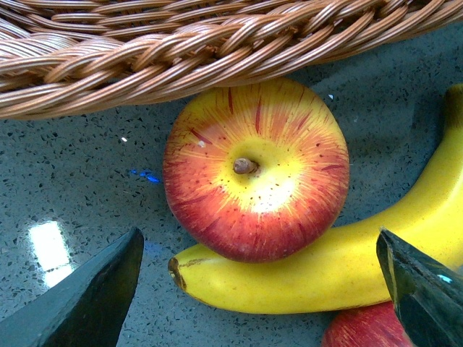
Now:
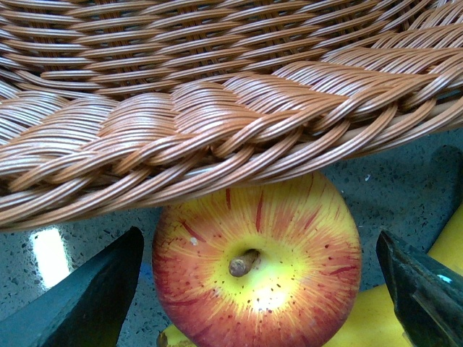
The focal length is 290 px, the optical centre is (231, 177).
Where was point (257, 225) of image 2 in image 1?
[257, 126]
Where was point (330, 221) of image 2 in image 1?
[320, 123]
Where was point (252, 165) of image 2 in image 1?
[249, 59]
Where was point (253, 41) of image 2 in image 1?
out of view
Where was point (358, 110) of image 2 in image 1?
[339, 13]
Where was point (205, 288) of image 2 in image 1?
[213, 185]
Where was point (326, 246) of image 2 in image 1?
[317, 145]
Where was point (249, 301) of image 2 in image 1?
[251, 198]
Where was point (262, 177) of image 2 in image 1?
[258, 71]
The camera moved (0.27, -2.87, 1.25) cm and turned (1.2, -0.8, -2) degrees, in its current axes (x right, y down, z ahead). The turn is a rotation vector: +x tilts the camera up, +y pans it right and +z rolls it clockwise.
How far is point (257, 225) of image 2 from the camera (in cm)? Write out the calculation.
Match in image 1: (257, 126)
Lens distortion: small
Corrected for the turn = (257, 126) rotated by (-1.2, 0.8, 2) degrees = (263, 133)
Parallax in y = 133 - 225 = -92 px
Pixels from centre = 133 - 177 = -44 px
Depth = (focal length * move down - pixels from centre * move ahead) / parallax = (290 * (-2.87) - (-44) * 1.25) / (-92) = (-832.3 - (-55)) / (-92) = -777.3 / (-92) = 8.4 cm
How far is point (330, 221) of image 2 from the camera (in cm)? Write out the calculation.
Match in image 1: (320, 123)
Lens distortion: small
Corrected for the turn = (320, 123) rotated by (-1.2, 0.8, 2) degrees = (326, 132)
Parallax in y = 132 - 221 = -89 px
Pixels from centre = 132 - 177 = -45 px
Depth = (focal length * move down - pixels from centre * move ahead) / parallax = (290 * (-2.87) - (-45) * 1.25) / (-89) = (-832.3 - (-56.25)) / (-89) = -776.05 / (-89) = 8.7 cm
